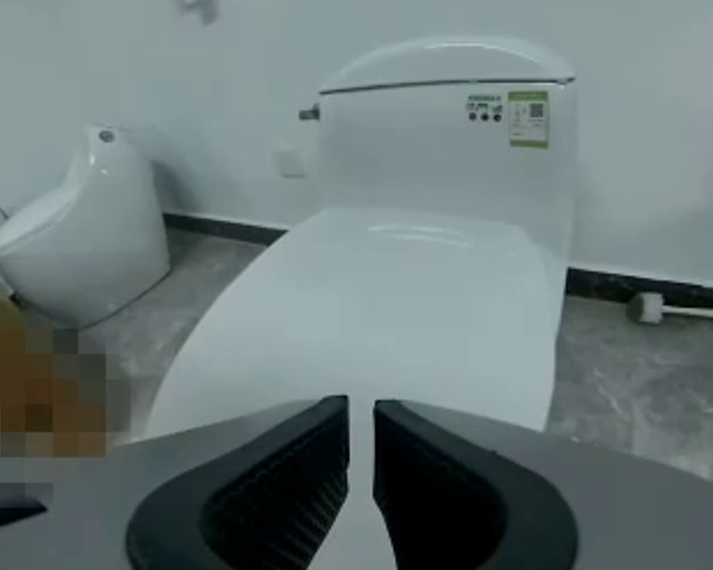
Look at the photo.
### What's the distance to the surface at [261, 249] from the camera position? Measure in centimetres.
130.2 centimetres or so.

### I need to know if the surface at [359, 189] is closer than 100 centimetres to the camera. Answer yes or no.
Yes.

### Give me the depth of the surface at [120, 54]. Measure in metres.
Approximately 0.989 metres.

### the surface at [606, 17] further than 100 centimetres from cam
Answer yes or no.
No.

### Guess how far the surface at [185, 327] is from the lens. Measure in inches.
The depth is 41.2 inches.

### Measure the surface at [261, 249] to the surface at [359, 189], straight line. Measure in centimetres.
Roughly 84.6 centimetres in a straight line.

